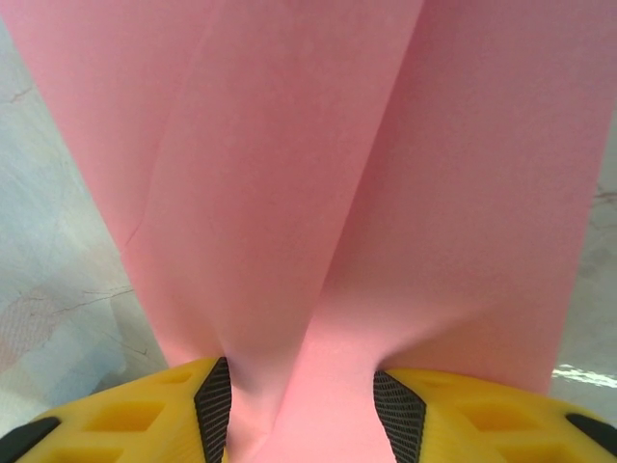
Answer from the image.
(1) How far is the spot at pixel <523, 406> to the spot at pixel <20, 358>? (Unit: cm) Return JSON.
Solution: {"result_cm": 15}
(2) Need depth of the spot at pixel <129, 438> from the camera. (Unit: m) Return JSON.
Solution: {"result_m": 0.06}
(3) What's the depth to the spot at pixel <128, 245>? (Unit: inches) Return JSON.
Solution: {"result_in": 3}
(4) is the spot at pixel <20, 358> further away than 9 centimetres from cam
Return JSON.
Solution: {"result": true}
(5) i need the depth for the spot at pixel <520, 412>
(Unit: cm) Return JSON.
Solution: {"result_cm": 6}
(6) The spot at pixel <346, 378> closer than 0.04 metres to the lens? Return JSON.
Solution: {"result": false}
